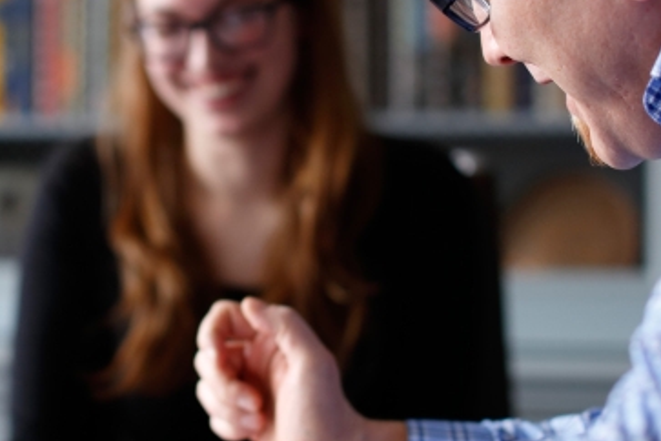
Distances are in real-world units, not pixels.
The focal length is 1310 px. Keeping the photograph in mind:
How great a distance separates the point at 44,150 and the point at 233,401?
1.71 m

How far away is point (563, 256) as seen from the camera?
239 cm

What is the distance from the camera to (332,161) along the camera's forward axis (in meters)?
1.83

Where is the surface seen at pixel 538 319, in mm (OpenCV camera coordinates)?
(354, 169, 2276)

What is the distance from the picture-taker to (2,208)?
2511 millimetres

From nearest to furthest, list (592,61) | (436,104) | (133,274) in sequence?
(592,61) → (133,274) → (436,104)

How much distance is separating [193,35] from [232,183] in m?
0.23

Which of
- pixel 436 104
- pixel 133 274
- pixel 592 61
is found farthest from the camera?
pixel 436 104

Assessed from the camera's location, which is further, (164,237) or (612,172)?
(612,172)

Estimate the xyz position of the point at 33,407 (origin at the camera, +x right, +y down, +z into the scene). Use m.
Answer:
(-0.40, 0.25, 1.73)

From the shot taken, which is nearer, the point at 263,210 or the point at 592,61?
the point at 592,61

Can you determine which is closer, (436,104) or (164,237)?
(164,237)

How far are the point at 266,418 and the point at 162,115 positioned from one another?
1.00m

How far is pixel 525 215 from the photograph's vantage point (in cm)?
244

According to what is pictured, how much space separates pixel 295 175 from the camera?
6.08 feet

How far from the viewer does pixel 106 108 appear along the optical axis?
1.99m

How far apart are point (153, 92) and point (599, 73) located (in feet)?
3.75

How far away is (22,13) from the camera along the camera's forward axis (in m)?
2.43

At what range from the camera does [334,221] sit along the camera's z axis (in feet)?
5.87

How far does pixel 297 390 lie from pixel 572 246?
152 centimetres

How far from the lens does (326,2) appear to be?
189cm

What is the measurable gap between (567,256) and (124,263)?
924mm

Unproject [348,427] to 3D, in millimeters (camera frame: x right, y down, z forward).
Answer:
(13, 147, 938)
